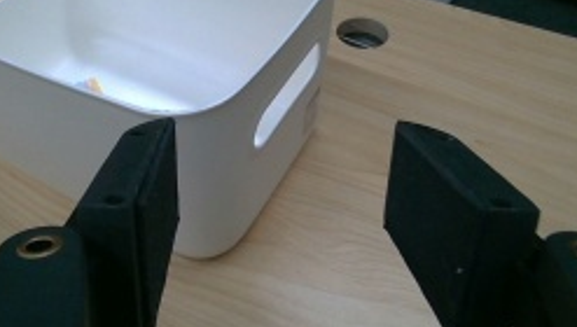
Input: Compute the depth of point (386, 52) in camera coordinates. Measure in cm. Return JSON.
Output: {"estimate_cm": 47.7}
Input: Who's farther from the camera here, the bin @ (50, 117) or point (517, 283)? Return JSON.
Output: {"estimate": "bin @ (50, 117)"}
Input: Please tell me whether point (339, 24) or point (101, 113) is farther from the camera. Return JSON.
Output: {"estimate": "point (339, 24)"}
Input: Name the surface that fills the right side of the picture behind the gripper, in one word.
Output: table
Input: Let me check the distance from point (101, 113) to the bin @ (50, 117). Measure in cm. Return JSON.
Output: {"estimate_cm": 5.2}
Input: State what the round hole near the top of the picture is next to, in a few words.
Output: the white bin
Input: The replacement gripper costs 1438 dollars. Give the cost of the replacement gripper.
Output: 1438 dollars
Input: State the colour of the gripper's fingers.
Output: black
